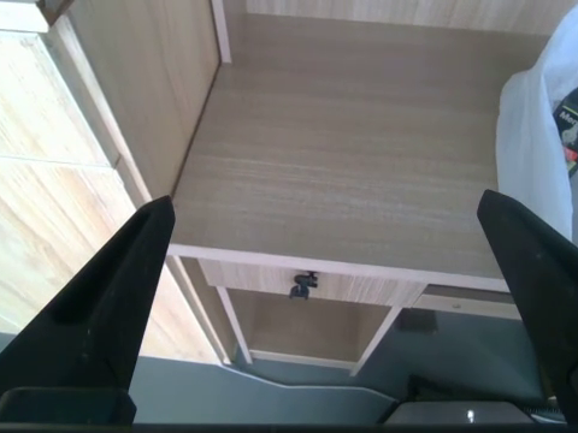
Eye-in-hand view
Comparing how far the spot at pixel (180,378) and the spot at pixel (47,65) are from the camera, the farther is the spot at pixel (180,378).
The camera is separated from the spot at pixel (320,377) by 1030 mm.
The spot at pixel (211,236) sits 435 mm from the camera.
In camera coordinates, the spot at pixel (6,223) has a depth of 450 mm.
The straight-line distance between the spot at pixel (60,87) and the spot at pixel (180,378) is 929 mm.
